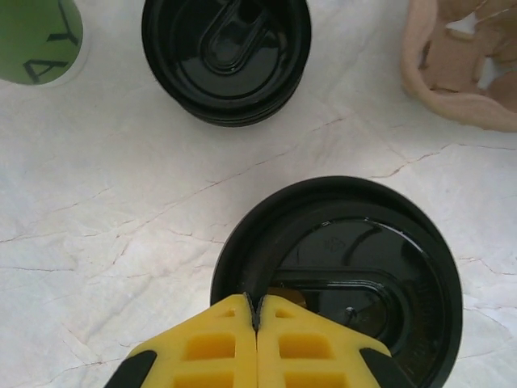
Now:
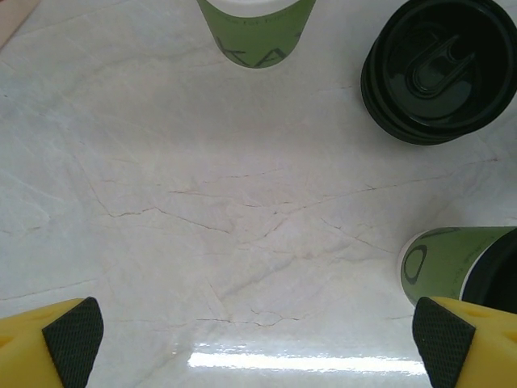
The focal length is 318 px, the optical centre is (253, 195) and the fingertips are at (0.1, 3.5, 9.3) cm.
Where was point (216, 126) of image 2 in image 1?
[27, 157]
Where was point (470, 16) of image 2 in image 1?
out of view
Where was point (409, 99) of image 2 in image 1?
[213, 81]
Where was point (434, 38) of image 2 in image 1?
[219, 3]
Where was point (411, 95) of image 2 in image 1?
[214, 75]
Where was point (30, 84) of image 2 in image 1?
out of view
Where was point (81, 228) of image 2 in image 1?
out of view
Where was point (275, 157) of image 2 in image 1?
[101, 175]
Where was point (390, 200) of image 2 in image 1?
[238, 190]
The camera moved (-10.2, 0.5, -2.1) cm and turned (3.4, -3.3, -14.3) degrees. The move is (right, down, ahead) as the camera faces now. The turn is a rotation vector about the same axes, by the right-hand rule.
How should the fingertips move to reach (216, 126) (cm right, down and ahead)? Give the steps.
In image 1: (27, 157)
Lens distortion: small
Without the rotation = (27, 157) rotated by (-3.4, 3.3, 14.3) degrees = (69, 127)
Shift in x = 69 - 216 = -147 px
Pixels from centre = 69 - 253 = -184 px
Depth = (focal length * move right - pixels from centre * move ahead) / shift = (318 * (-10.2) - (-184) * (-2.1)) / (-147) = (-3243.6 - 386.4) / (-147) = -3630 / (-147) = 24.7 cm
Right of the camera = (x - centre x) * depth / focal length = (216 - 253) * 24.7 / 318 = -2.9 cm
Down from the camera = (y - centre y) * depth / focal length = (126 - 195) * 24.7 / 318 = -5.4 cm
Offset = (right, down, depth) - fingertips = (-2.9, -5.4, 24.7) - (0.1, 3.5, 9.3) = (-3.0, -8.9, 15.4) cm
Between the fingers? no
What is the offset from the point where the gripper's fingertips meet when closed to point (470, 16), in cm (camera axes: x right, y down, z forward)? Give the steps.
In image 1: out of view, so can't triangulate
Depth ~ 19.6 cm
Right of the camera = (x - centre x) * depth / focal length = (470 - 253) * 19.6 / 318 = 13.4 cm
Down from the camera = (y - centre y) * depth / focal length = (16 - 195) * 19.6 / 318 = -11.0 cm
Offset = (right, down, depth) - fingertips = (13.4, -11.0, 19.6) - (0.1, 3.5, 9.3) = (13.3, -14.5, 10.3) cm
Between the fingers? no
